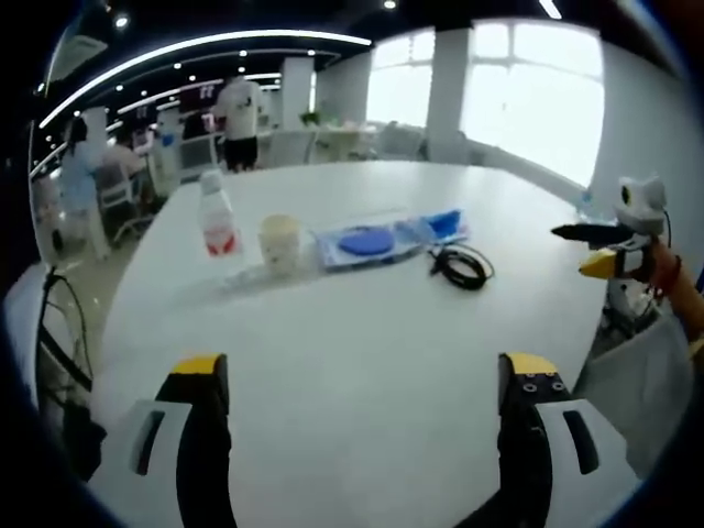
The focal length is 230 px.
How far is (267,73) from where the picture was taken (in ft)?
14.319

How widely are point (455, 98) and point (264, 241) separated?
309.0 centimetres

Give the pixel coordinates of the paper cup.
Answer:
(279, 242)

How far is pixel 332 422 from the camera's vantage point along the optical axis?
181 millimetres

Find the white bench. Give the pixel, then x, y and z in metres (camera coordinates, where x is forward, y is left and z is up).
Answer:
(363, 363), at (0.243, -0.002, -0.118)

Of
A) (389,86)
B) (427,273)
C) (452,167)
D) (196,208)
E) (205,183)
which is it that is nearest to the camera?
(205,183)

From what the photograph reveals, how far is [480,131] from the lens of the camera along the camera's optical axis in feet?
7.242

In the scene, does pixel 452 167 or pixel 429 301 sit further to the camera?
pixel 452 167

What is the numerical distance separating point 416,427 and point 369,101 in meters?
4.873

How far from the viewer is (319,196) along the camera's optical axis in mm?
661

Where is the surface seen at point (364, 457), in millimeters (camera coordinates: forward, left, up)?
(154, -3, -180)

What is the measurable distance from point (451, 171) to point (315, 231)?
3.463 feet

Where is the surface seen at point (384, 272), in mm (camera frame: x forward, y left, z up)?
(385, -38, -24)

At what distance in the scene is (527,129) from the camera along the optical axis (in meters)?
1.669

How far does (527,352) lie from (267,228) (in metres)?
0.423

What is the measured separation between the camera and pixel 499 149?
2.042 meters

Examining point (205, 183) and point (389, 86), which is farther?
point (389, 86)

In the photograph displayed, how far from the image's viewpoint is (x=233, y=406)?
0.577 feet

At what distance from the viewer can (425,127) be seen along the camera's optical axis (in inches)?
112.78
